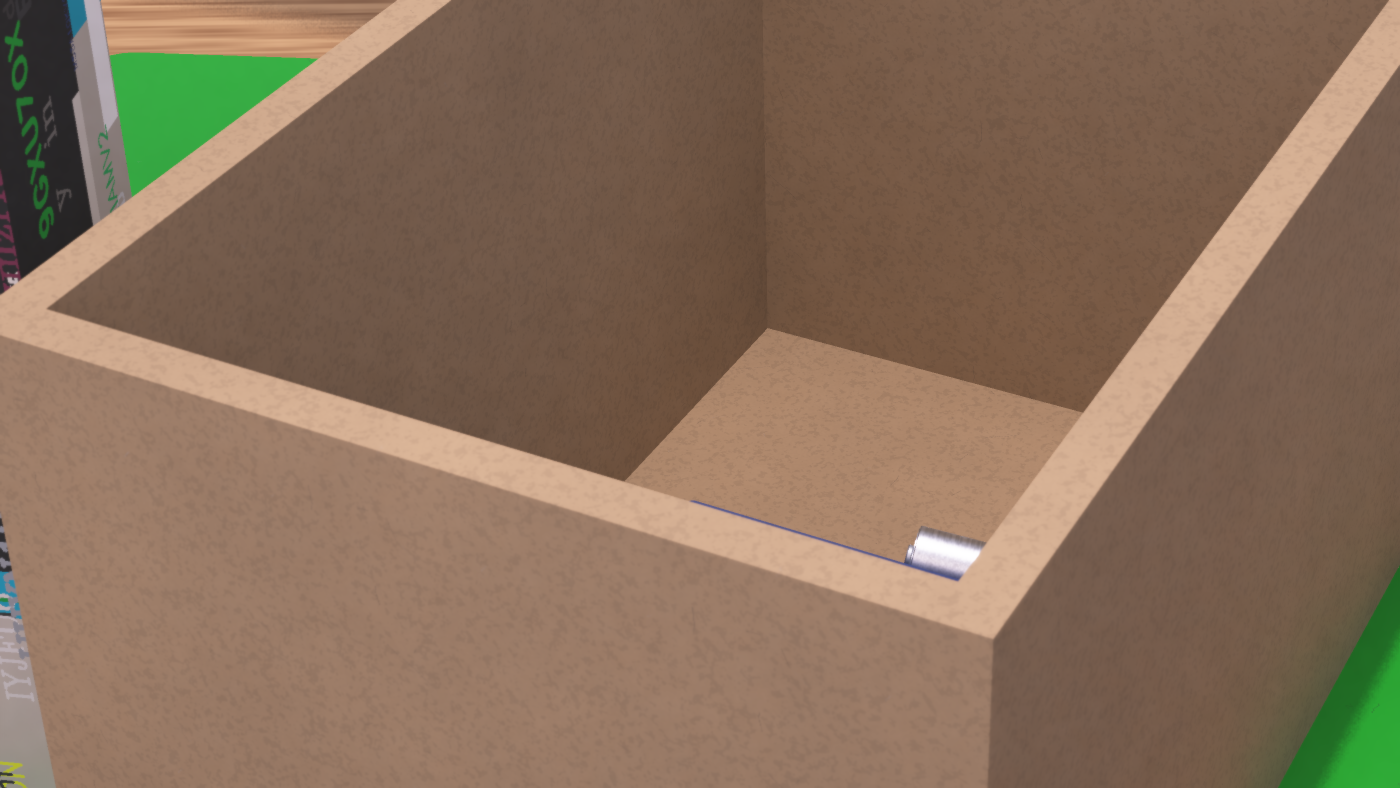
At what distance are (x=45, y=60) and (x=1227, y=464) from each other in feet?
0.809

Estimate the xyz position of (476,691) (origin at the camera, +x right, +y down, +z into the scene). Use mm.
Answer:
(-39, 51, 502)

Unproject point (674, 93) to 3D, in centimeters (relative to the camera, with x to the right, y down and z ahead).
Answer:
(-0.6, -7.5, 72.6)

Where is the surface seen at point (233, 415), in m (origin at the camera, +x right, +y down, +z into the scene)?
(-0.080, 0.004, 0.495)

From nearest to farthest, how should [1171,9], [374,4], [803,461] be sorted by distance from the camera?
[1171,9] → [803,461] → [374,4]

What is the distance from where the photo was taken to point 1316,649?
0.658 meters

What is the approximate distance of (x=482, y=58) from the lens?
63.7 cm

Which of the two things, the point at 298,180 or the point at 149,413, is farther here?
the point at 298,180

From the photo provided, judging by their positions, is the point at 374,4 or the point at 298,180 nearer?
the point at 298,180

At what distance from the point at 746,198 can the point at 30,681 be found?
0.244 meters

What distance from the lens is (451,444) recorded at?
48.3 cm

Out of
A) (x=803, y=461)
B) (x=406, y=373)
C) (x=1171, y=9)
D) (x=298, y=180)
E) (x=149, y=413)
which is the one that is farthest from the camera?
(x=803, y=461)

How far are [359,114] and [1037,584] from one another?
0.211 meters

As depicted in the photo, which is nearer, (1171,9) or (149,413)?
(149,413)

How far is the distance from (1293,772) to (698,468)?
18.1 centimetres

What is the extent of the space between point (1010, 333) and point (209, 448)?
0.322m

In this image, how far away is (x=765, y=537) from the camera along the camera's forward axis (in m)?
0.460

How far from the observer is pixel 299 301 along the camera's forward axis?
0.596 meters

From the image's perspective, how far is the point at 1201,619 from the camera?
552 mm

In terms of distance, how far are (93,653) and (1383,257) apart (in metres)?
0.280

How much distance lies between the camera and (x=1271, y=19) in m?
0.690

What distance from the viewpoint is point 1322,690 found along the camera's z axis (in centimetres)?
67.6

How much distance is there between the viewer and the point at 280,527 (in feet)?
1.655
